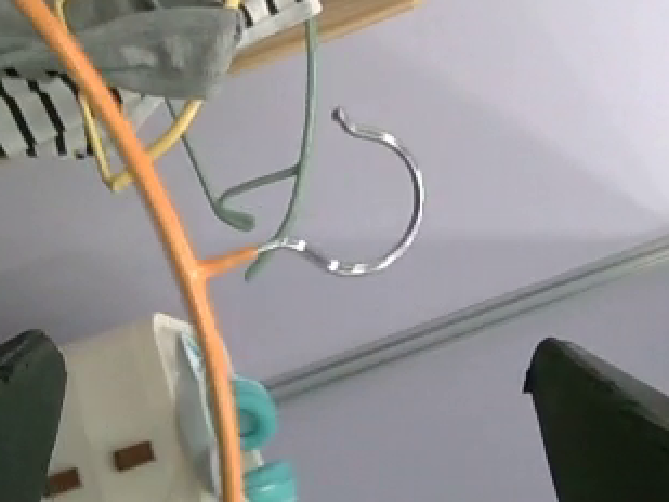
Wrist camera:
Tell me if pixel 286,316 is beyond 600 mm from the camera. Answer: yes
Given pixel 377,364 and pixel 72,329, return the one closer to the camera. Answer: pixel 72,329
Depth comparison between pixel 384,308 and pixel 561,353: which is farther? Answer: pixel 384,308
Tell me the distance from the camera to pixel 59,249. Measure in millimeters. Number only. Answer: 952
Pixel 535,442 — depth in millimeters? Number only. Answer: 1090
